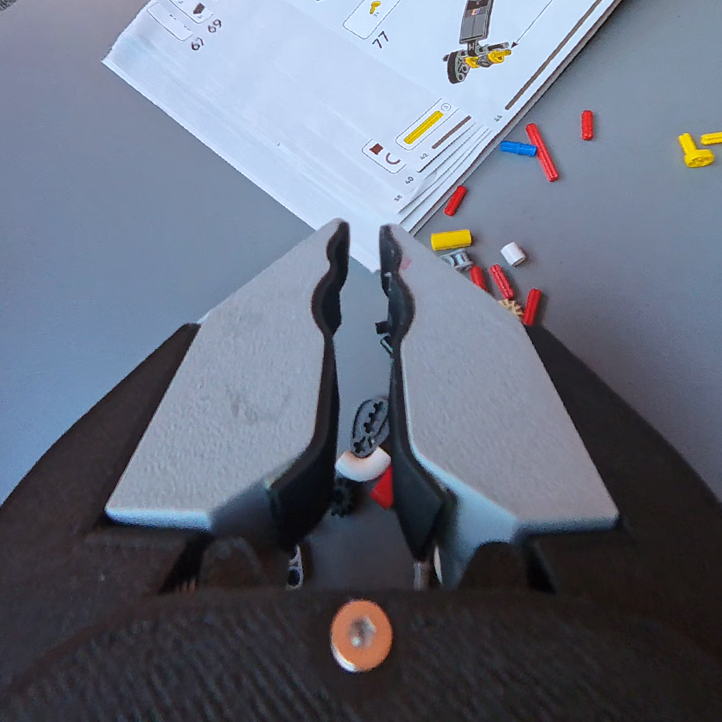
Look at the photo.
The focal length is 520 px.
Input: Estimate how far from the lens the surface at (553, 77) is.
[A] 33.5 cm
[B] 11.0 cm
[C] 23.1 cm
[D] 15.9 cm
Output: C
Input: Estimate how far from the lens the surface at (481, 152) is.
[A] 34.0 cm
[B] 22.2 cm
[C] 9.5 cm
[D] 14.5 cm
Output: B
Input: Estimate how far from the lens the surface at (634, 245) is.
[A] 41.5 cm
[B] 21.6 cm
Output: B
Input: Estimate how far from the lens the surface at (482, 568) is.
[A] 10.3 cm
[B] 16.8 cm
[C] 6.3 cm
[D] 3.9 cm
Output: C
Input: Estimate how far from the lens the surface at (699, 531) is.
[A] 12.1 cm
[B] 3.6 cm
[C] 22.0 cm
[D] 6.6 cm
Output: D
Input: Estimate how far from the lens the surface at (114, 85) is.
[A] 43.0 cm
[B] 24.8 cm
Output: B
